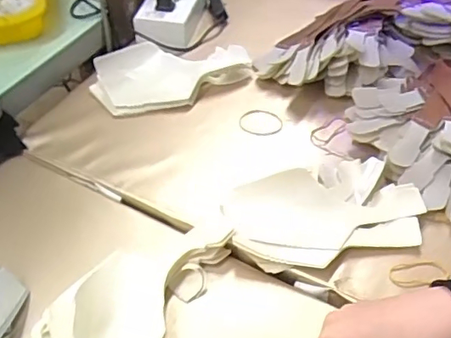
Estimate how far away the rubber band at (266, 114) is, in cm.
61.2
